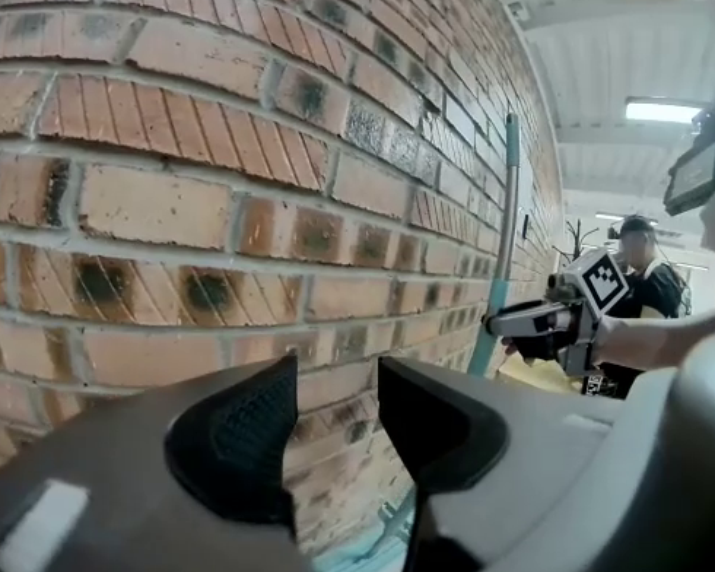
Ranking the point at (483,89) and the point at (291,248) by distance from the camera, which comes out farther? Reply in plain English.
The point at (483,89), I'd say.
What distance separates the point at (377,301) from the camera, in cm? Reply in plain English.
27.6 centimeters from the camera.
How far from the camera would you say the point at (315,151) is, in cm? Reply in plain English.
Looks like 17.1 centimeters.
